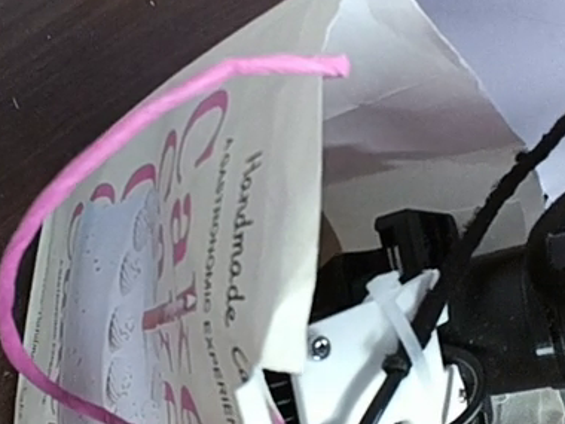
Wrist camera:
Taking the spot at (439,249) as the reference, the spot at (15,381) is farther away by 9.8 cm.
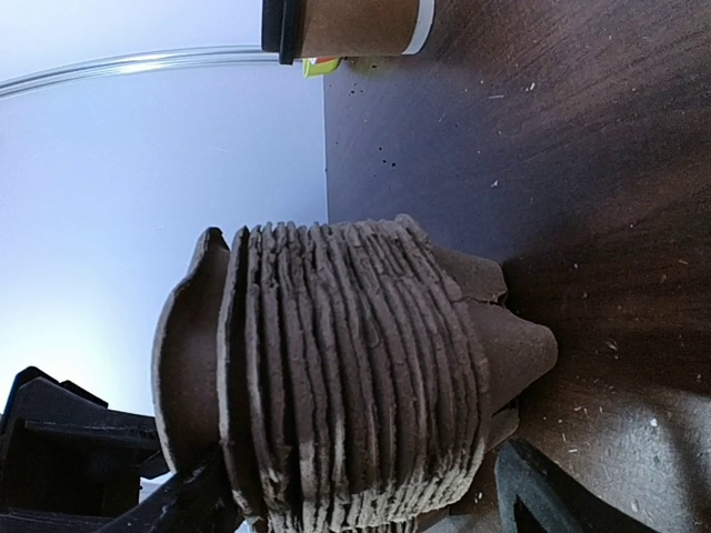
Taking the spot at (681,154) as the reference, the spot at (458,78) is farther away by 11.3 cm.
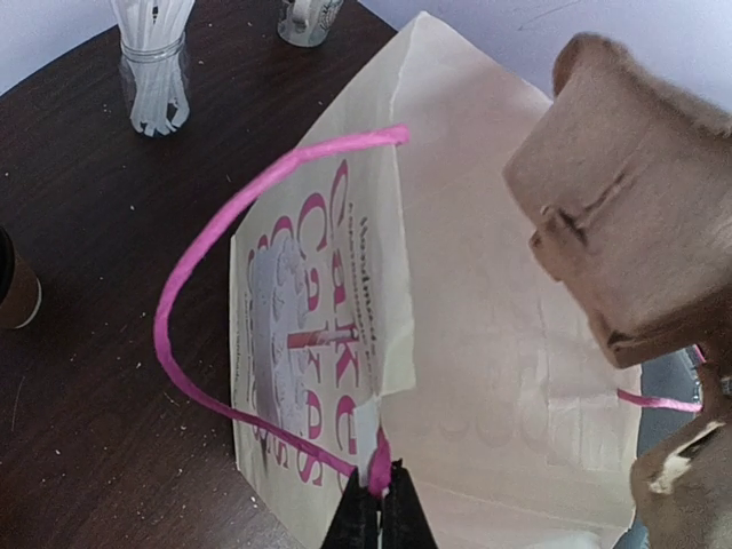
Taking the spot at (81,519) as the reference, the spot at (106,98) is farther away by 11.4 cm.
